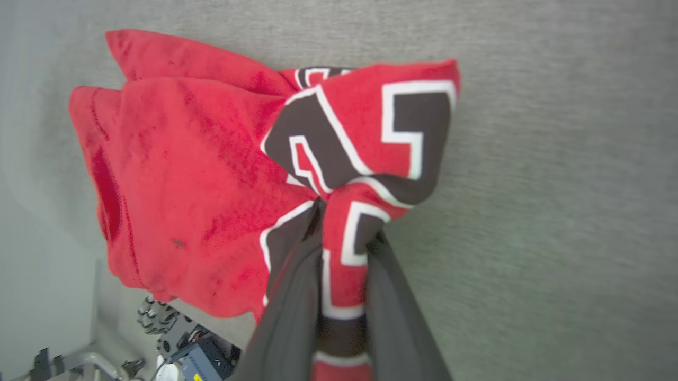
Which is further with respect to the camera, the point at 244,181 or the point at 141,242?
the point at 141,242

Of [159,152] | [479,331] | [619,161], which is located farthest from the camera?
[159,152]

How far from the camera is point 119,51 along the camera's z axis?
0.535ft

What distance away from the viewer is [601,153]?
9.2 centimetres

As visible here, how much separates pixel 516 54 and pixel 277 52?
11.5cm

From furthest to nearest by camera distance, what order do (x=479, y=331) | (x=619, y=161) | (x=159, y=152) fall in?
(x=159, y=152), (x=479, y=331), (x=619, y=161)

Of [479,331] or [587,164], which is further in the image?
[479,331]

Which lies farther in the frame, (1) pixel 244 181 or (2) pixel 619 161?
(1) pixel 244 181

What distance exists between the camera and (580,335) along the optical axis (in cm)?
10.0

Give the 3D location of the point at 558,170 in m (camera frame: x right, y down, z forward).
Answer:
(0.085, -0.007, 0.098)

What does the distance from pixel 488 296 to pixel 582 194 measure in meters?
0.06

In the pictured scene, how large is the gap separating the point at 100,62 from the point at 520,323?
0.35 m

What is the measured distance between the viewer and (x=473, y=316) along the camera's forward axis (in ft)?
0.38

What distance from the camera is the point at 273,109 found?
4.96 inches

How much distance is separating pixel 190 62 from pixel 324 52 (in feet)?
0.26

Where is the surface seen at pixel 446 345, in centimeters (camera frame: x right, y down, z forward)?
(5.1, 7.6, 12.2)

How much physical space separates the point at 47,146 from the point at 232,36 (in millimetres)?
291

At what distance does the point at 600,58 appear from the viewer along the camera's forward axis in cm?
9.0

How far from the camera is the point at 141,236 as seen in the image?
16.5 cm

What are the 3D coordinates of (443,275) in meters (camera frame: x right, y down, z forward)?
(0.048, 0.041, 0.119)

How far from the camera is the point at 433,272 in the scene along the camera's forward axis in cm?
12.0

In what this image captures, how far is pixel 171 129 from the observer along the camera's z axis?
137 millimetres

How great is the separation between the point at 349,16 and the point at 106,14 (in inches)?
9.50
